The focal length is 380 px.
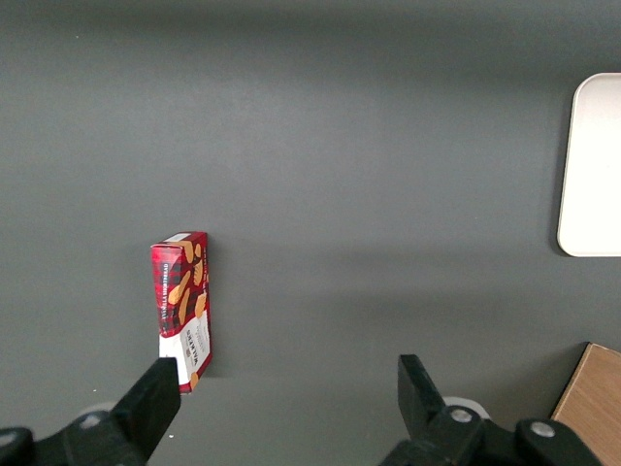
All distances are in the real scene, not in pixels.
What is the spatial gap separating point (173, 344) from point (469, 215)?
445 mm

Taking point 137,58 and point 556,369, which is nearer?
point 137,58

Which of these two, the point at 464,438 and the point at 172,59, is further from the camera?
the point at 172,59

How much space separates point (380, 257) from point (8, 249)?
0.534 metres

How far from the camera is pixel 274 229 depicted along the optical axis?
546mm

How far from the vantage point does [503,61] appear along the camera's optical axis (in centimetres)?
51.7

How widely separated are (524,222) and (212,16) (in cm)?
52.7

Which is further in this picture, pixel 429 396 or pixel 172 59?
pixel 172 59

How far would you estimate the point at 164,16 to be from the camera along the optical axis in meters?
0.499

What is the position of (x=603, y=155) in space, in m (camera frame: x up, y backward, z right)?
(0.119, -0.539, 0.418)

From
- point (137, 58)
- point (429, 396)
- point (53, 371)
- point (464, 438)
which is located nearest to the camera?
point (464, 438)

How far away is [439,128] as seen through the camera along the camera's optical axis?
52.9 cm

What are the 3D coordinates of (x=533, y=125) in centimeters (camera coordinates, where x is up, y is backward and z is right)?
(16.0, -53.3, 31.3)

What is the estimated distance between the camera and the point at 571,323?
1.890 feet

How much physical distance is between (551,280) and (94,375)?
0.710m

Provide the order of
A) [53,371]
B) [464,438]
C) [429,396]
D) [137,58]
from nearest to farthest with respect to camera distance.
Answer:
[464,438] → [429,396] → [137,58] → [53,371]

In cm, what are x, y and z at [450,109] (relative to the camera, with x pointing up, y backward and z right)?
(18.1, -52.6, 19.3)

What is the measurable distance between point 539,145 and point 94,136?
629 millimetres

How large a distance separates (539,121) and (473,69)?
0.122 m

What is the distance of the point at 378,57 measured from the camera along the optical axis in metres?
0.513

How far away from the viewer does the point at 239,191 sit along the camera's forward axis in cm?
53.7

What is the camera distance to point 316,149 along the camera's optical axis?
0.530 m

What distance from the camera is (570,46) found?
518 millimetres
